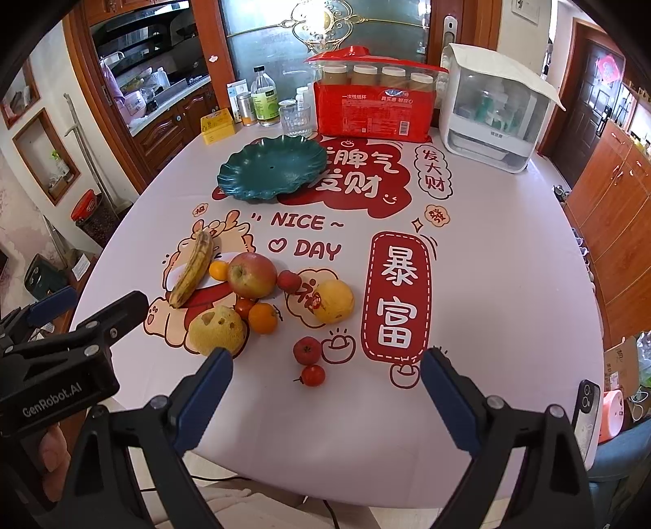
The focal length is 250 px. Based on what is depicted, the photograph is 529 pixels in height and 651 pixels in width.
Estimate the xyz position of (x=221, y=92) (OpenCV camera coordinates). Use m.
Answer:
(-0.363, -0.648, 0.620)

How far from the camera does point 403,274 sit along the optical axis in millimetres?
358

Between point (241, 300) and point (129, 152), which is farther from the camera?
point (129, 152)

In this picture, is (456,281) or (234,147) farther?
(234,147)

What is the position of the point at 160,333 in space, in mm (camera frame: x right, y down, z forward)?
(-269, 87, 330)

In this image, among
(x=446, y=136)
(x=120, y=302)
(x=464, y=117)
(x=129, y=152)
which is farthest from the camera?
(x=129, y=152)

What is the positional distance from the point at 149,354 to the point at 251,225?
0.288m

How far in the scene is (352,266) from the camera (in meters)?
0.371

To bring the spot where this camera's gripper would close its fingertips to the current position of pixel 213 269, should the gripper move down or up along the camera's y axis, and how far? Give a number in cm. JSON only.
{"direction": "up", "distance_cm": 5.2}

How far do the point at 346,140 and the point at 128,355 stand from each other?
2.194 feet

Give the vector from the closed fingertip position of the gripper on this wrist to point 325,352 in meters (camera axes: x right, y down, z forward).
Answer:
(-0.002, 0.056, 0.179)

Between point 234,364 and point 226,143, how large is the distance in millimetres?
626

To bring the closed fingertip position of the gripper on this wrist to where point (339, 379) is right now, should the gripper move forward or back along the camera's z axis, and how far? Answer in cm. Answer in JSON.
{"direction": "forward", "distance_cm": 16.1}

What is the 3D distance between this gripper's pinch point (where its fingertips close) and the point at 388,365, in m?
0.196

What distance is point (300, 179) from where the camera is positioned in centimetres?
46.7

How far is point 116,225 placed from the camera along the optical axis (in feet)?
3.630

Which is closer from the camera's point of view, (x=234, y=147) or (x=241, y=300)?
(x=241, y=300)

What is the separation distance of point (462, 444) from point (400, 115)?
0.628 m

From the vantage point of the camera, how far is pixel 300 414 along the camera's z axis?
27.1cm

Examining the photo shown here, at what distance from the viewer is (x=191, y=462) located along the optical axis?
23.3 centimetres

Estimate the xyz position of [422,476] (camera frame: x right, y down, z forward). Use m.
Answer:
(0.118, 0.242, 0.218)

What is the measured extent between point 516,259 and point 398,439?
369 millimetres

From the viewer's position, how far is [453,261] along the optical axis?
36.5 cm

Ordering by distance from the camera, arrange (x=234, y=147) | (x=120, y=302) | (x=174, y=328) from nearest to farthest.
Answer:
(x=120, y=302) < (x=174, y=328) < (x=234, y=147)

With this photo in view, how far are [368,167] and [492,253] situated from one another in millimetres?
311

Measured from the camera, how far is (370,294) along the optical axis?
34.5 cm

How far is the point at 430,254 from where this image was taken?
14.68 inches
